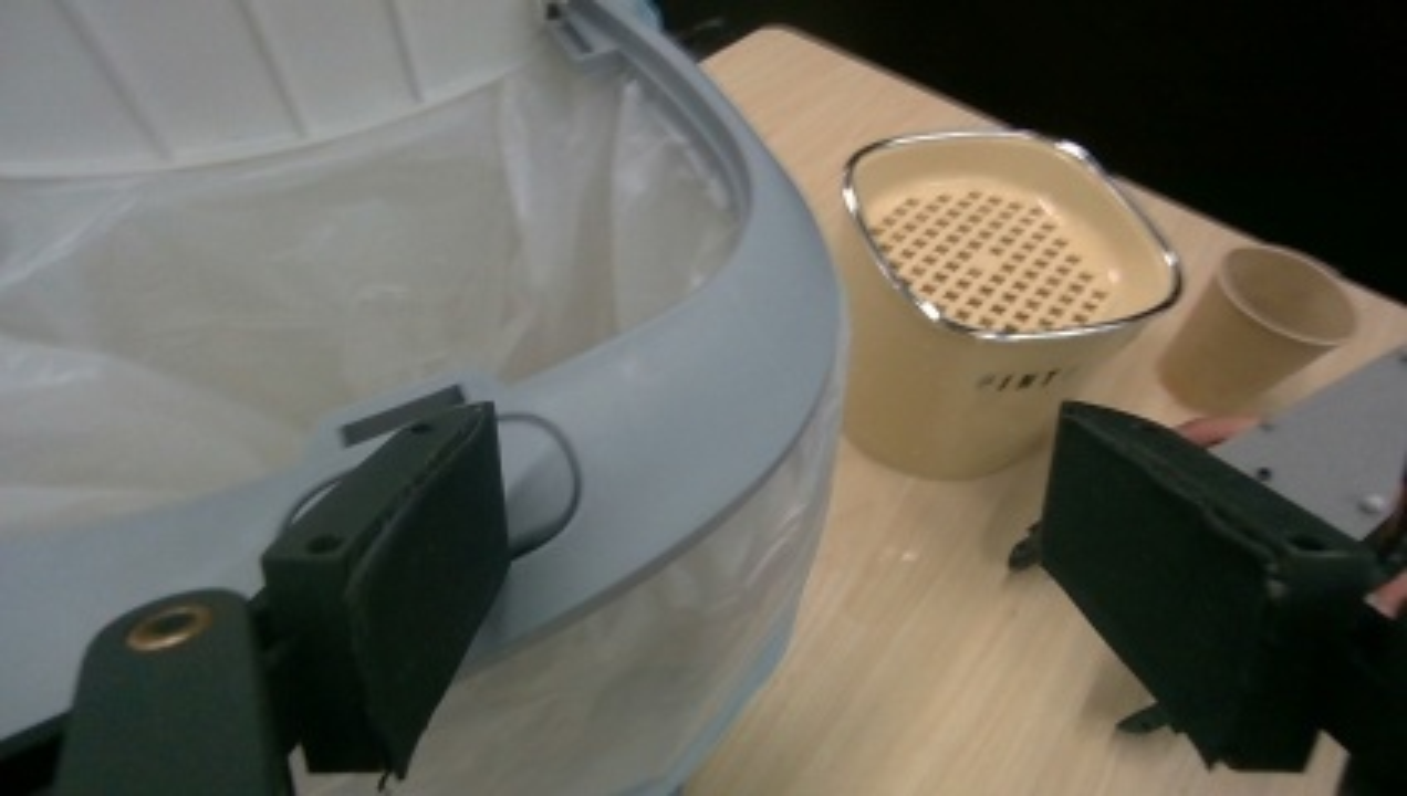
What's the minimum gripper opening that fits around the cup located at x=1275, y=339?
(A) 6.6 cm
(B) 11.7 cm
A
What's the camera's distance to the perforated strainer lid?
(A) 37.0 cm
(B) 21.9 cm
A
